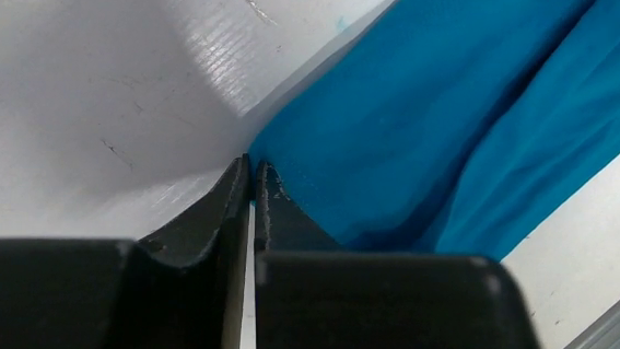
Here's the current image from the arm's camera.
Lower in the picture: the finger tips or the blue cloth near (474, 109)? The finger tips.
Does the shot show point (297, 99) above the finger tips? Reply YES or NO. YES.
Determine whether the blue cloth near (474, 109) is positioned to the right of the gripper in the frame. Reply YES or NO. YES.
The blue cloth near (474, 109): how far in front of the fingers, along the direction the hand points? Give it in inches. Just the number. 1.5
